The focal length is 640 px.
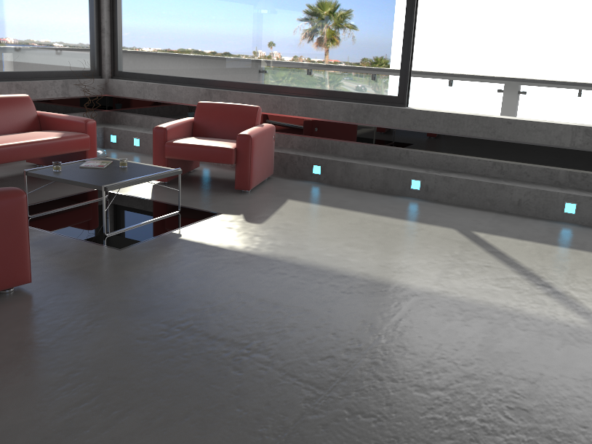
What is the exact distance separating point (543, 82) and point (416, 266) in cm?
511

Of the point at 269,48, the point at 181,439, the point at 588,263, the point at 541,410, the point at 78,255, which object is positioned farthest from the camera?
the point at 269,48

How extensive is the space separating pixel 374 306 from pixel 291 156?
4090 mm

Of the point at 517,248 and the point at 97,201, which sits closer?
the point at 517,248

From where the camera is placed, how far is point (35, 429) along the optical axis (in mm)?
2769

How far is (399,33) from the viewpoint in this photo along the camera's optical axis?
7.68m

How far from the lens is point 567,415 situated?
3.10 metres

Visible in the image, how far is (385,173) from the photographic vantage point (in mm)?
7527

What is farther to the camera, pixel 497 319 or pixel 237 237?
pixel 237 237

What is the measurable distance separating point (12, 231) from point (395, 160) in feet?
16.1

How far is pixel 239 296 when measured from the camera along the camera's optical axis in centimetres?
430

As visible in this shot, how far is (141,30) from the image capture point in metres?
9.45

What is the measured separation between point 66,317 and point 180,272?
1.00 metres

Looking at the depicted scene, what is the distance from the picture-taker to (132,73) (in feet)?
31.6

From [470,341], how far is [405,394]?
80 centimetres

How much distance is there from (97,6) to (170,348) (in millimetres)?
7401

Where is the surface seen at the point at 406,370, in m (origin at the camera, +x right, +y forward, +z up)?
(0.59, 3.45, -0.79)

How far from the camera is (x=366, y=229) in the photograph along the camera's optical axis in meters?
6.03

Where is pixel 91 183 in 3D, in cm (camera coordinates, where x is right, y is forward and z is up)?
(-172, 541, 33)

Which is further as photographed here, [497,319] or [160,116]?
[160,116]

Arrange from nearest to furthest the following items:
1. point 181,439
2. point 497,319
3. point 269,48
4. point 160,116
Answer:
1. point 181,439
2. point 497,319
3. point 269,48
4. point 160,116

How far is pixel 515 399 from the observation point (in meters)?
3.22

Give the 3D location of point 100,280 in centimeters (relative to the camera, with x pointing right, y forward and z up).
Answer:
(-135, 445, -40)
